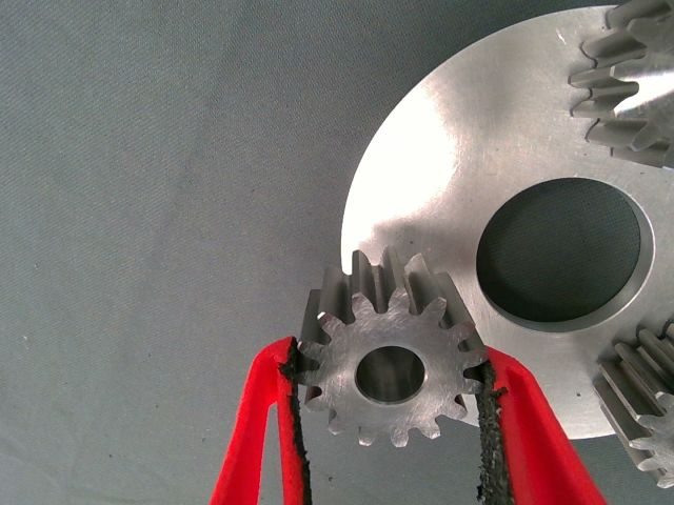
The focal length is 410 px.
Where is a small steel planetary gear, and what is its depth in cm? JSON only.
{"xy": [390, 342], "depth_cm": 8.5}
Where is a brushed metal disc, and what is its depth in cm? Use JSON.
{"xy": [486, 130], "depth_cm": 11.5}
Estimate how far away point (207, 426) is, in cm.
17.7
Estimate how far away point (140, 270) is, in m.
0.16
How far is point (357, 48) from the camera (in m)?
0.12
